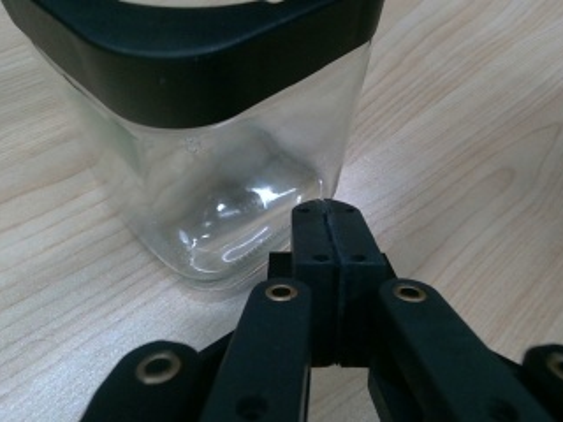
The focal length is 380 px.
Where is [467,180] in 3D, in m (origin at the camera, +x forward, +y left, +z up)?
(0.159, -0.078, 0.013)

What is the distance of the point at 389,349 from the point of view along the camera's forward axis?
0.215ft

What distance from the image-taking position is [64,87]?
181 millimetres

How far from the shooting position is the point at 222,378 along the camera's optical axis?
0.051 meters

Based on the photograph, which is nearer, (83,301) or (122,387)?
(122,387)

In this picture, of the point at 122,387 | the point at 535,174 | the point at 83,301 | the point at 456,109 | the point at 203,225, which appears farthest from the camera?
the point at 456,109

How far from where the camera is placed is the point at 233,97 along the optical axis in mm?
68

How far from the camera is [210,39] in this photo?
0.061m

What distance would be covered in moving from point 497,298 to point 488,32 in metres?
0.188

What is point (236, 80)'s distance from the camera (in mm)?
66

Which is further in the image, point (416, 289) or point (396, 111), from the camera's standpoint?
point (396, 111)

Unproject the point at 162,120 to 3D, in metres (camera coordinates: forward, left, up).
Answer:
(0.066, 0.021, 0.016)

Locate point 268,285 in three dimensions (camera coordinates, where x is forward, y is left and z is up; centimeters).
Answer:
(7.3, 0.3, -1.4)

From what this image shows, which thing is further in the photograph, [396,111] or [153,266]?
[396,111]

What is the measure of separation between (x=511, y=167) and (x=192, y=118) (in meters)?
0.153

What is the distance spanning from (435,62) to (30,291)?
8.63 inches

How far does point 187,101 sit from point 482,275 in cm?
11.8

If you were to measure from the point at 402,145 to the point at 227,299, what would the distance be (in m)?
0.104

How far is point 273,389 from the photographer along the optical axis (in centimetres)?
5.0

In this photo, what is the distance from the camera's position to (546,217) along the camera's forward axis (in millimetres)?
150

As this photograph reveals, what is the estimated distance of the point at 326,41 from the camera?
3.07 inches

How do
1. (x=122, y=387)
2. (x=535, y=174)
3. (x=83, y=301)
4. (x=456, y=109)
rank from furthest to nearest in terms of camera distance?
(x=456, y=109)
(x=535, y=174)
(x=83, y=301)
(x=122, y=387)
